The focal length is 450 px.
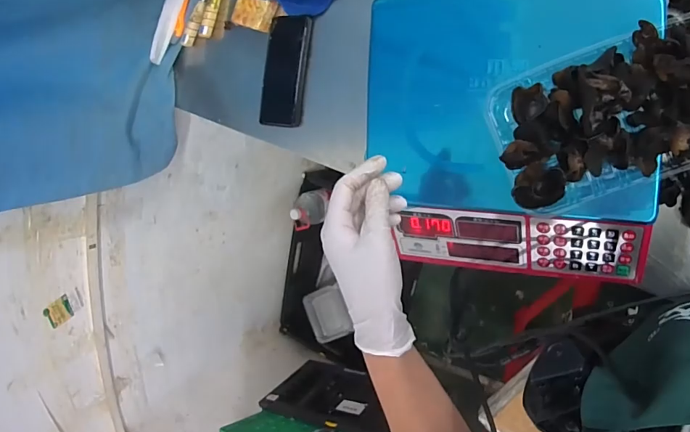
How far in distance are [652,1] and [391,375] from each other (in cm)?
40.1

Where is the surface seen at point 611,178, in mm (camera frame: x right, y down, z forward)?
(228, -35, 336)

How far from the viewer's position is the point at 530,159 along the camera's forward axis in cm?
35.0

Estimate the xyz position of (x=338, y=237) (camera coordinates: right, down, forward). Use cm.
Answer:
(-0.5, 1.6, 35.0)

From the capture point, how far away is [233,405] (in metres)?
1.323

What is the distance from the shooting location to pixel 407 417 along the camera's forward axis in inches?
13.34

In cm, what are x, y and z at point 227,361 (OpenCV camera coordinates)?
(-39.8, 44.5, 134.4)

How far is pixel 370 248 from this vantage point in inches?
13.18

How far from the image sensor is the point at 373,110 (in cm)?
45.5

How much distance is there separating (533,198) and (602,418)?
0.215 meters

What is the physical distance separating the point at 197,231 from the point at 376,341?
0.861 m

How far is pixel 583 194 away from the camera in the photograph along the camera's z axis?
0.347 m

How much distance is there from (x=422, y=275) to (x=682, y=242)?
1.102 meters

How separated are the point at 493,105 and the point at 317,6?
13.46 inches

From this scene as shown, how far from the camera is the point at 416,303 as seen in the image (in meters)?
1.513

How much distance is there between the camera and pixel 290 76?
0.623 meters

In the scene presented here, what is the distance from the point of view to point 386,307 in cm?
33.0

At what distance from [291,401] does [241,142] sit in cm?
63.0
